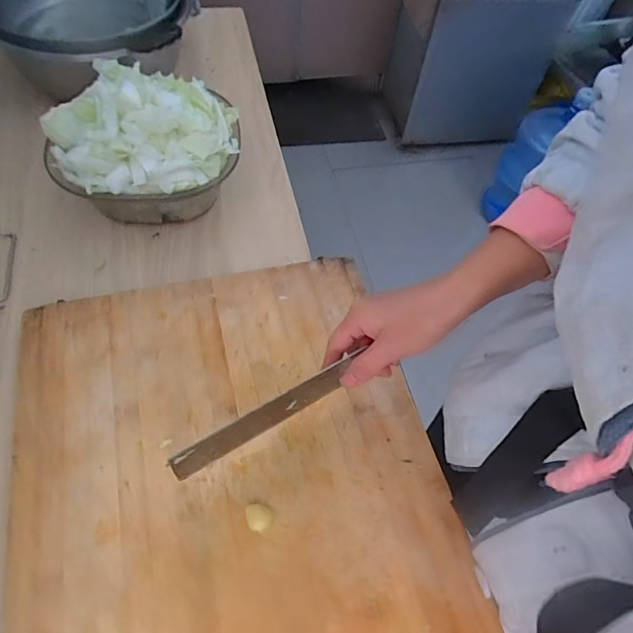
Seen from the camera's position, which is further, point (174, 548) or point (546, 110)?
point (546, 110)

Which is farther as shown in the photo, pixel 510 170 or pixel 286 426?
pixel 510 170

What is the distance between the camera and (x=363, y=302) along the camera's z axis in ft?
1.148

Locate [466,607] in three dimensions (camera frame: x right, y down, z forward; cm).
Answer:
(11.9, 23.0, 35.6)

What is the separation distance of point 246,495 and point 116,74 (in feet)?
1.626

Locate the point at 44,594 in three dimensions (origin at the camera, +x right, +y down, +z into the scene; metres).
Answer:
(-0.207, 0.212, 0.342)

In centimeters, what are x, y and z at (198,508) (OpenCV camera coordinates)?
(-9.9, 16.1, 37.7)

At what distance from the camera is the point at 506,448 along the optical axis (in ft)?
1.099

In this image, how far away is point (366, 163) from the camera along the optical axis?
1.684 meters

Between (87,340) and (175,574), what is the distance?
0.237 meters

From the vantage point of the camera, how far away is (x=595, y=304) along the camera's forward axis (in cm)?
19.3

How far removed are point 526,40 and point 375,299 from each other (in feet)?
5.287

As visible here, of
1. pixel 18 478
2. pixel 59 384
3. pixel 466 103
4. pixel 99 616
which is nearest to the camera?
pixel 99 616

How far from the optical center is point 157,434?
1.336 feet

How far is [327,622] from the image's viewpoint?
34.7 centimetres

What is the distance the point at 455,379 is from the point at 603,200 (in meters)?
0.219

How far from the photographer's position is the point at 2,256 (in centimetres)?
52.1

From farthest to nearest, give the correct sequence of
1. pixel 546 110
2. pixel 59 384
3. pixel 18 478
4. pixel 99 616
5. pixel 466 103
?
pixel 466 103, pixel 546 110, pixel 59 384, pixel 18 478, pixel 99 616

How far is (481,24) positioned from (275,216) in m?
1.256

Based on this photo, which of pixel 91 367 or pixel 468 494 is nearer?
pixel 468 494

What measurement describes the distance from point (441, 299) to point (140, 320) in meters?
0.307

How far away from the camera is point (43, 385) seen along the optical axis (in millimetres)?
425

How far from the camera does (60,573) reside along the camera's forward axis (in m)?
0.348
